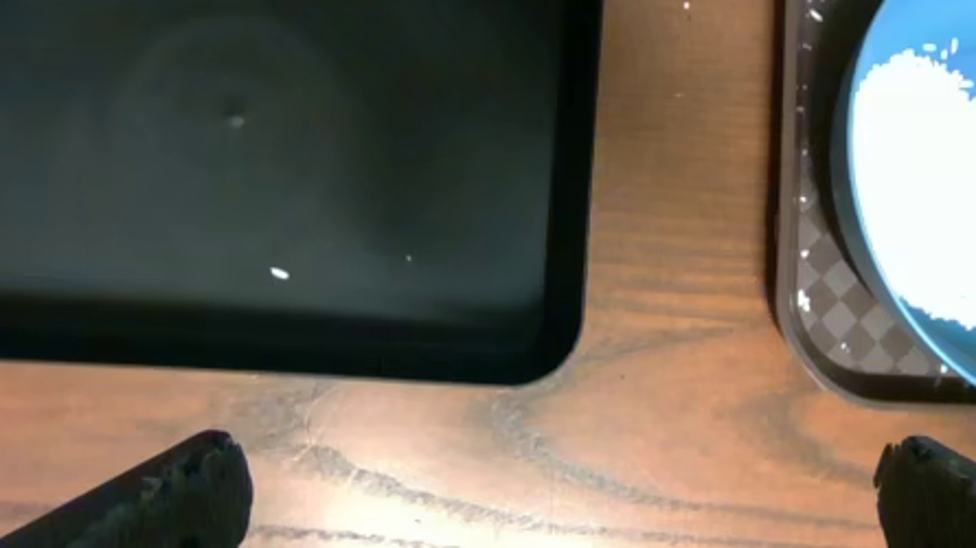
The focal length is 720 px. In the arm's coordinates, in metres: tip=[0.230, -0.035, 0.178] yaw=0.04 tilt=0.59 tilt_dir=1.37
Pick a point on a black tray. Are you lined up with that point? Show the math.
Black tray: pixel (229, 40)
Where the gripper would land: (487, 367)
Error right in the image ≈ -0.101 m
Error up in the image ≈ 0.121 m
Image right, in the arm's axes = (cos(yaw), sin(yaw)) = (cos(0.04), sin(0.04)) = (0.999, 0.040)
Image up, in the arm's axes = (-sin(yaw), cos(yaw)) = (-0.040, 0.999)
Move = error right * image right + error up * image up = -0.101 * (0.999, 0.040) + 0.121 * (-0.040, 0.999) = (-0.106, 0.117) m
Target = tip + move = (0.230, -0.035) + (-0.106, 0.117) = (0.124, 0.082) m
Distance to move = sqrt((-0.106)^2 + 0.117^2) = 0.158 m
Lined up (within 0.02 m)? 0.158 >= 0.02, so no
